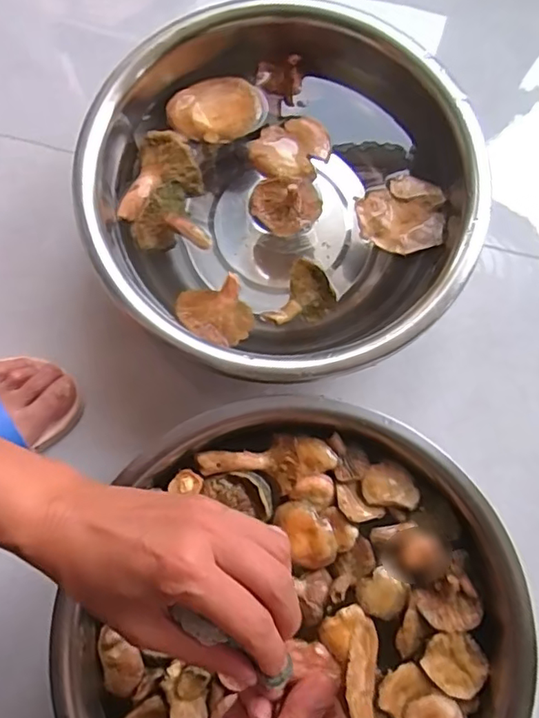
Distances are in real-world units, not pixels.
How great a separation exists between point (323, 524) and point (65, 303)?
337mm

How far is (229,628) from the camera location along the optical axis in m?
0.263

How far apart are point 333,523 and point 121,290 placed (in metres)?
0.247

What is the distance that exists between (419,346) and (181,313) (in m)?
0.245

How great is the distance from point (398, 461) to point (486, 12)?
1.083m

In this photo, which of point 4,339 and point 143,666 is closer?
point 143,666

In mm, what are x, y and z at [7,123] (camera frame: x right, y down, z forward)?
(-278, -250, 584)

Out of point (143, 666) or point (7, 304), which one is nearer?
point (143, 666)

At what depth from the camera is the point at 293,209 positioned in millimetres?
477

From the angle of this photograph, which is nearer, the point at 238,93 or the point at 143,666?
the point at 143,666

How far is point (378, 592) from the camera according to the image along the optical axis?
0.423 m

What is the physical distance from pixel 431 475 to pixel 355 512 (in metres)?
0.066

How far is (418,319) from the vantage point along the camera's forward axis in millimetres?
423

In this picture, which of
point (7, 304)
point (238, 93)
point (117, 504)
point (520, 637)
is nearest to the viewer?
point (117, 504)

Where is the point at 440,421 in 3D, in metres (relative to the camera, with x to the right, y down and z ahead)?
(0.164, 0.060, 0.531)

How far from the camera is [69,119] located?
23.04 inches

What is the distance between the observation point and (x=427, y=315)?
1.394 feet

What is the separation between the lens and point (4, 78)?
0.597 metres

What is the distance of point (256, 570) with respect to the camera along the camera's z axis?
0.899ft

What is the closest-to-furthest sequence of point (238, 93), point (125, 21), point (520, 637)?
point (520, 637) → point (238, 93) → point (125, 21)

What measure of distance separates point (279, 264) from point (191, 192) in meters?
0.129

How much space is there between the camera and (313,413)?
0.430 m

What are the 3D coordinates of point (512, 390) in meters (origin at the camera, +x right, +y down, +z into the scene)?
(0.235, 0.030, 0.533)
